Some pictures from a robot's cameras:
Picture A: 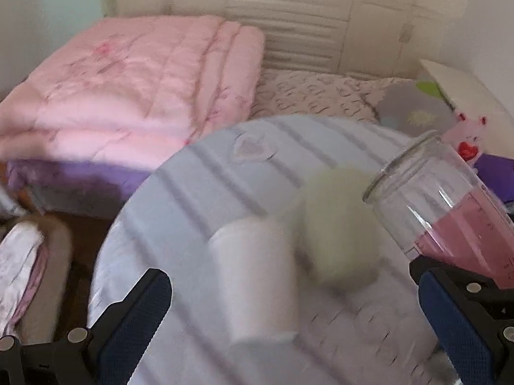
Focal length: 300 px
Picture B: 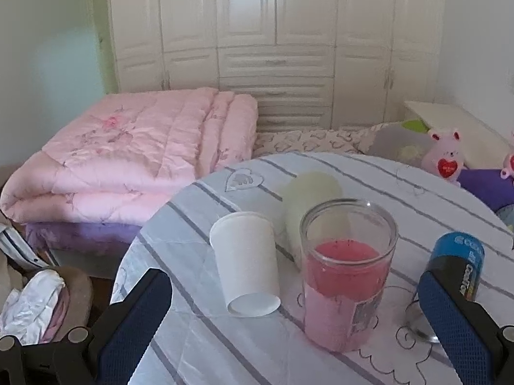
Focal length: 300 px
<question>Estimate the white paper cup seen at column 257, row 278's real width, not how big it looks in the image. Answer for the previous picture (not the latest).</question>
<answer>Somewhere near 66 millimetres.</answer>
